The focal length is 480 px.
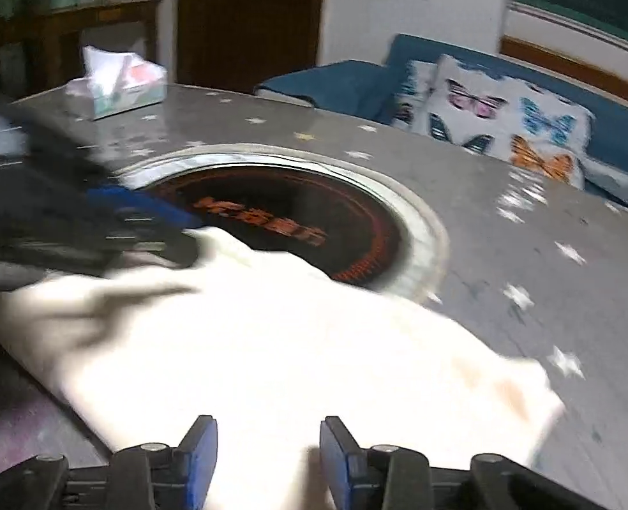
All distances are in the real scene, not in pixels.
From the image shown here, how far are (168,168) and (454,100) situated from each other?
1263 mm

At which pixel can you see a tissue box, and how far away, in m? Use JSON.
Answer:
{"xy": [121, 84], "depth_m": 0.569}

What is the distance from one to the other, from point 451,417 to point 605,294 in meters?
0.237

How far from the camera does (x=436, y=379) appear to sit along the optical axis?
0.709 feet

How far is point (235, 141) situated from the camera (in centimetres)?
51.4

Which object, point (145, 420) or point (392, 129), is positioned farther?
point (392, 129)

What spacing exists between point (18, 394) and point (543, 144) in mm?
1526

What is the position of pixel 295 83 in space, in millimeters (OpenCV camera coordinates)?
(-49, -534, 1409)

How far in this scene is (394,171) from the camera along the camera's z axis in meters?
0.486

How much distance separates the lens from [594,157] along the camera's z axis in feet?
5.006

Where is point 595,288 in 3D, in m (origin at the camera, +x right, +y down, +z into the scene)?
(0.235, 0.021, 0.345)

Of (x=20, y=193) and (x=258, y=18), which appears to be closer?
(x=20, y=193)

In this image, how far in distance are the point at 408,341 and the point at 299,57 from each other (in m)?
2.194

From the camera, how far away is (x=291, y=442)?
172 millimetres

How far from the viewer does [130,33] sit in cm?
231.8

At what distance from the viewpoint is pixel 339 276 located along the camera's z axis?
0.317 metres

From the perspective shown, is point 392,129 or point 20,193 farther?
point 392,129

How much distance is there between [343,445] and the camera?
11.1 centimetres
